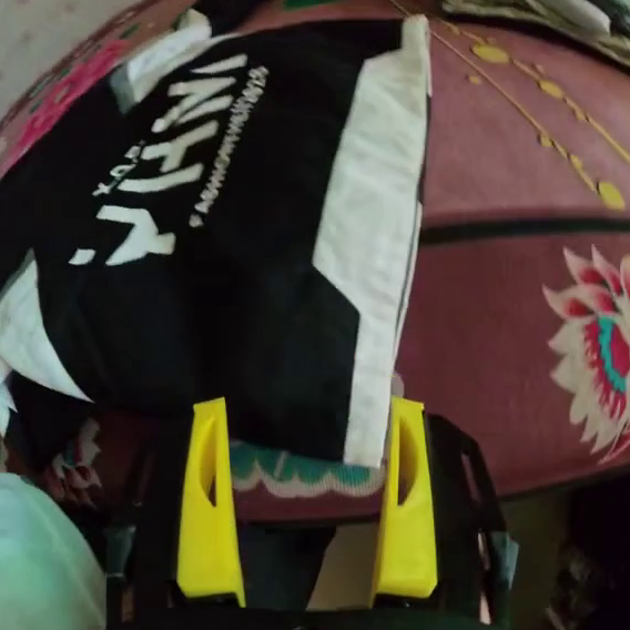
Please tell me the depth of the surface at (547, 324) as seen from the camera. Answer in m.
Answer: 0.241 m
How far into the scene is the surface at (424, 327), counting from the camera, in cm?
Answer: 26.5 cm
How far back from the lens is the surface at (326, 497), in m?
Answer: 0.246 m
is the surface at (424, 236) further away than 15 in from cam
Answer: No
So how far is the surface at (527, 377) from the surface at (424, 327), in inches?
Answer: 4.1 in
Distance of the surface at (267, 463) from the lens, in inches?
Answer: 10.3 in
